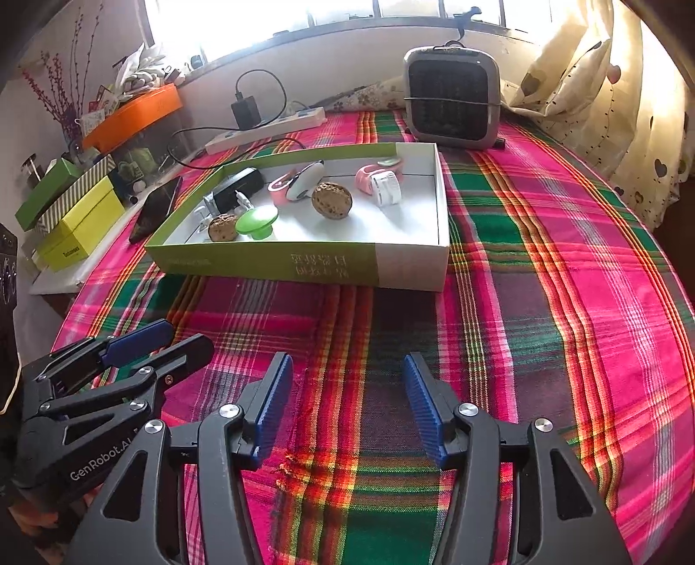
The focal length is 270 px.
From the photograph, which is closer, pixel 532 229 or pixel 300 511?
pixel 300 511

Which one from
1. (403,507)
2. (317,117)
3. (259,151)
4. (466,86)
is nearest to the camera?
(403,507)

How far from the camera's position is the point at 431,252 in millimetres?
127

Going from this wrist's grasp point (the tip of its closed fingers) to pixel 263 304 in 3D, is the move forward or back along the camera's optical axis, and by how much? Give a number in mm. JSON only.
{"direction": "forward", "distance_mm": 39}

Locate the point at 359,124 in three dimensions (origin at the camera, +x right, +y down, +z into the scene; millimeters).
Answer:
(24, -282, 390)

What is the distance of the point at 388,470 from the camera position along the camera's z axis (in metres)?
0.096

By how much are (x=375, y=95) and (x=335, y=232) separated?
40.7 centimetres

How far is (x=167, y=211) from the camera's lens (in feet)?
0.957

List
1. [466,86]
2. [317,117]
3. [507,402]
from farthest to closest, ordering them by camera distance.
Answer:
[317,117]
[466,86]
[507,402]

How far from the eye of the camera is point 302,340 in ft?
0.479

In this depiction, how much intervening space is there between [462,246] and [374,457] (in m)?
0.143

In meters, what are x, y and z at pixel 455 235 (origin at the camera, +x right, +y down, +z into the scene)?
(0.078, -0.040, 0.178)

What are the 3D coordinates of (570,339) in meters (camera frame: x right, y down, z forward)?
(0.129, 0.028, 0.111)

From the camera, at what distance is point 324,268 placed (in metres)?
0.154

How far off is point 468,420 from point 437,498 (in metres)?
0.049

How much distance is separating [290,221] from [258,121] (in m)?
0.394

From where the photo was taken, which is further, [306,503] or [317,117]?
[317,117]

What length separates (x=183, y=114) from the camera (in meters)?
0.486

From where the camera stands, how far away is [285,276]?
17.0 centimetres

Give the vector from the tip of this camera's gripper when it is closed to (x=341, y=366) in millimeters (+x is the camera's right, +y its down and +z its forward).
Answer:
(-3, 1, 3)

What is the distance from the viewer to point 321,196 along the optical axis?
19.2 cm

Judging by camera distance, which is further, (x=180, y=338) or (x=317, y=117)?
(x=317, y=117)

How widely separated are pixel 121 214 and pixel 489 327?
63.8cm

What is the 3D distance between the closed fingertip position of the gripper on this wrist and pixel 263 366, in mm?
48

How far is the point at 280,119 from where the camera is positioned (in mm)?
432

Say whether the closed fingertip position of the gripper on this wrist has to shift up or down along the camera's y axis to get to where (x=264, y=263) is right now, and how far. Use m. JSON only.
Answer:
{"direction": "up", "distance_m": 0.054}

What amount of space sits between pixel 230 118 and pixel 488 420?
72.5cm
